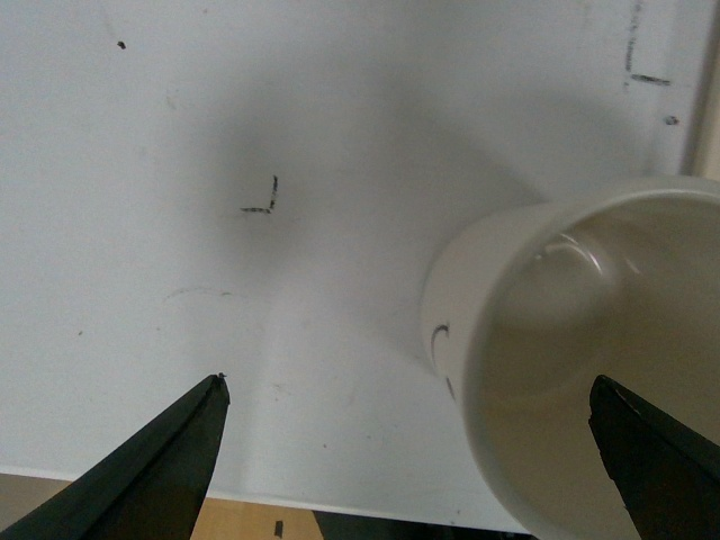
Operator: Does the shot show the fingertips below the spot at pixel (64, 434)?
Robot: no
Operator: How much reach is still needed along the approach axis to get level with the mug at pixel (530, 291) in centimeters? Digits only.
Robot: 7.9
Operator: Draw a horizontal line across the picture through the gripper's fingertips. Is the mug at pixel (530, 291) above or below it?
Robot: above
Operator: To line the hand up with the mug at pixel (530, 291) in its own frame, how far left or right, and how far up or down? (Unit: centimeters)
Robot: 6.2 right, then 2.8 down
